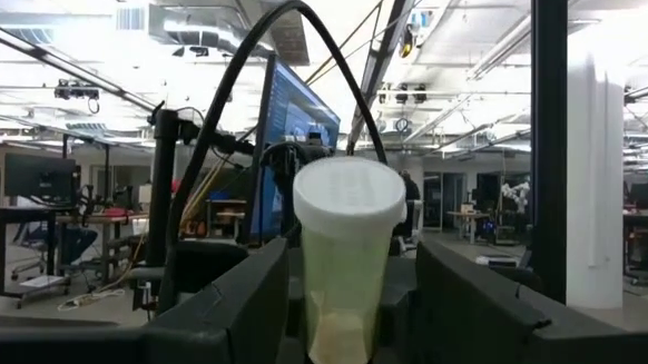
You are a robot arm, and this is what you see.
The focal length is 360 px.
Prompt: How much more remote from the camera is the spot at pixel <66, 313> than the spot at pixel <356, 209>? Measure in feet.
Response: 9.7 ft

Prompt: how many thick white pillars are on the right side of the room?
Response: There is one thick white pillar.

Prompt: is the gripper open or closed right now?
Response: Open, jaws apart

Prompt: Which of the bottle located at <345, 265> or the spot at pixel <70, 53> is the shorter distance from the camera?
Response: the bottle located at <345, 265>

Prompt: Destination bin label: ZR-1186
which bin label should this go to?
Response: ZR-1186

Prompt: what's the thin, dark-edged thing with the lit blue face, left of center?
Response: It's a computer monitor seen at an angle.

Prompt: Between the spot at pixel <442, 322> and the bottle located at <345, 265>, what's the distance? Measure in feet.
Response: 0.1 ft

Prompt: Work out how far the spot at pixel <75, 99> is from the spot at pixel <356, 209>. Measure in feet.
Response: 18.8 ft

